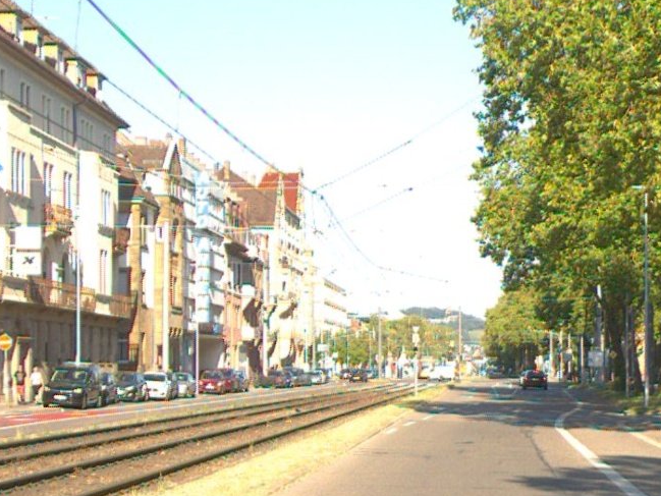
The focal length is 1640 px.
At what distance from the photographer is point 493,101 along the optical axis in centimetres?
4384

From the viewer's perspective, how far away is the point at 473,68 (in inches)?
1696

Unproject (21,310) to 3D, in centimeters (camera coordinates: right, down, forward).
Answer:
(-1457, 287, 8030)

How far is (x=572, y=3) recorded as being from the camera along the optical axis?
3470 cm

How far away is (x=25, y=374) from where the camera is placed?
253ft

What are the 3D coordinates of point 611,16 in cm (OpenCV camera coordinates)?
(677, -530, 3952)

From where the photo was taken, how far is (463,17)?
4138 cm

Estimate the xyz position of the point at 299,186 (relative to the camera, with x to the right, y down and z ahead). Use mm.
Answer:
(-936, -1873, 53625)

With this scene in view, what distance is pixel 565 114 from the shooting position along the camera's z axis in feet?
155

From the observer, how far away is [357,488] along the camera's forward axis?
20.8 m

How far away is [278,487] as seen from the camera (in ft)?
65.5

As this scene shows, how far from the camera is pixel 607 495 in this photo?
66.3 ft

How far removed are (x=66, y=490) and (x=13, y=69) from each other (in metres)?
60.4
